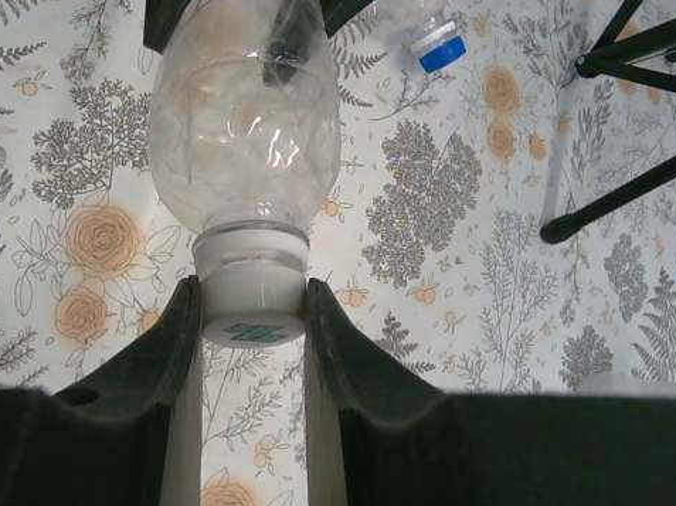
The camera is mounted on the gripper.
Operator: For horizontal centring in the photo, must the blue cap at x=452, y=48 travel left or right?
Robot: Left.
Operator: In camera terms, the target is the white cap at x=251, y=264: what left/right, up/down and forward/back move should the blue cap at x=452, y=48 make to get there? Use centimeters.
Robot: 12.7 centimetres left / 12.5 centimetres down / 22.4 centimetres back.
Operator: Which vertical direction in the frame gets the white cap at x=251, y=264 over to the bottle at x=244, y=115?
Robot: Up.
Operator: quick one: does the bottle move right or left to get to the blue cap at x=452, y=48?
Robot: Right.
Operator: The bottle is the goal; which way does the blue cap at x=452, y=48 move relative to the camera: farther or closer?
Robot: Closer.
